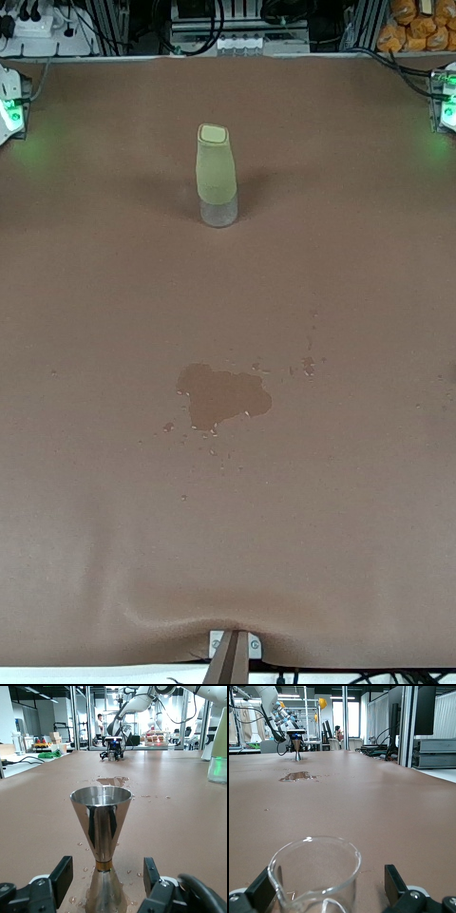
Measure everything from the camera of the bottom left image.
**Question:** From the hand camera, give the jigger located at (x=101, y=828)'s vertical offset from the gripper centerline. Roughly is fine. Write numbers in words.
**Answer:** Five centimetres up

